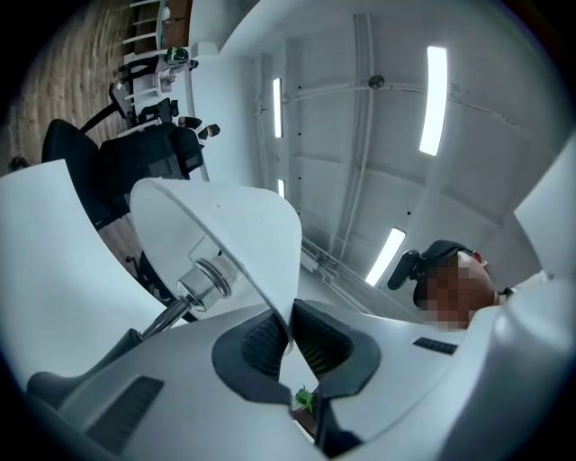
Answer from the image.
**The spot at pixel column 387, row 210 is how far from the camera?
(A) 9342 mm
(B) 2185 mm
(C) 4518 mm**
(B) 2185 mm

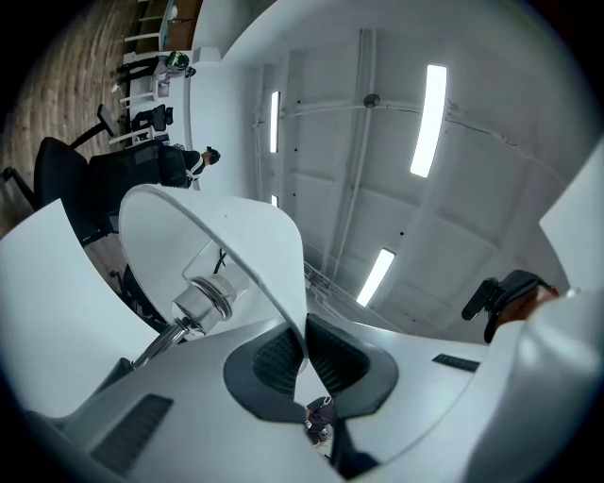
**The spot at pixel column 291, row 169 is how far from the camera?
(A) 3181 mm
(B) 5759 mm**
(A) 3181 mm

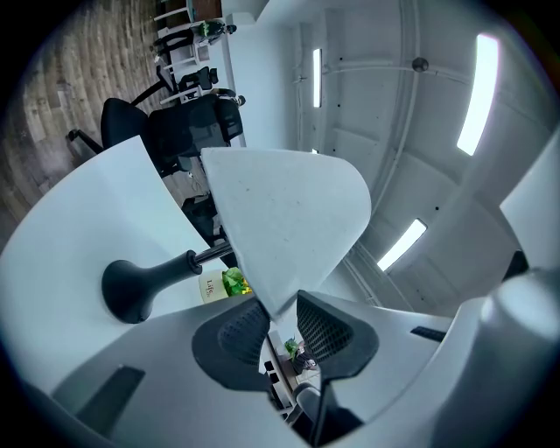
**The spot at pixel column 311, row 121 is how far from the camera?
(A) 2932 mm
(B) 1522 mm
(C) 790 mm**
(A) 2932 mm

